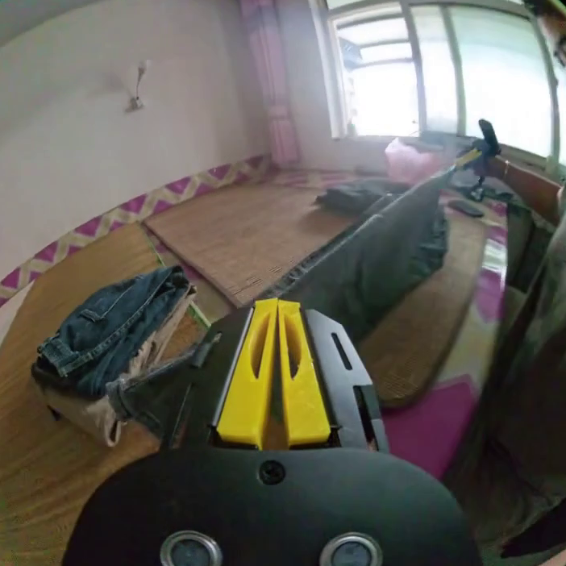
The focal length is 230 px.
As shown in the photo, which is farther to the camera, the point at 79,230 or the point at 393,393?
the point at 79,230

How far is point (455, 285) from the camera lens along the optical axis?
52.1 centimetres

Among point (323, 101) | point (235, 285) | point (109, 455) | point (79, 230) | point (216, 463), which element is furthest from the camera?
point (323, 101)

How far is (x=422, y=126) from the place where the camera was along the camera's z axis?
1.399m

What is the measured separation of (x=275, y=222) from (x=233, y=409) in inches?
40.62

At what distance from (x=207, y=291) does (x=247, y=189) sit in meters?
1.359

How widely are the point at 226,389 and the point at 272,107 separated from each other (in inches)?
99.15

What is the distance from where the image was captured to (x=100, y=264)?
3.389ft

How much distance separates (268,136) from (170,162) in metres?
1.104

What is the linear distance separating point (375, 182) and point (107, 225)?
2016 mm

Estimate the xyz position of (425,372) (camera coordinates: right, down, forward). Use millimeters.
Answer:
(257, 155, 343)

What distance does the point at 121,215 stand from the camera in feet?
5.316

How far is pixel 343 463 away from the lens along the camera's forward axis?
0.147ft

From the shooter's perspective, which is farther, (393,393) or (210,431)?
(393,393)

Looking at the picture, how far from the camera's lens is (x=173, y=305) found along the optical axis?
53.1 cm

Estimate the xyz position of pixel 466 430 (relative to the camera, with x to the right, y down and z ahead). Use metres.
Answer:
(0.295, 0.228, 0.242)

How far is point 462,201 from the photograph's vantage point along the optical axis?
3.538ft

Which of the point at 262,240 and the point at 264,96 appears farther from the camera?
the point at 264,96

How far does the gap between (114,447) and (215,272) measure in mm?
572

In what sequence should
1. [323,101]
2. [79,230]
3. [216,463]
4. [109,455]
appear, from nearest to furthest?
1. [216,463]
2. [109,455]
3. [79,230]
4. [323,101]

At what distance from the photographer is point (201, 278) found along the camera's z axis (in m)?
0.725

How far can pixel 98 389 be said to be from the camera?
0.986 feet

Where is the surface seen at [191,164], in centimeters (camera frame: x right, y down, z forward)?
(-84.4, -111.2, 188.4)
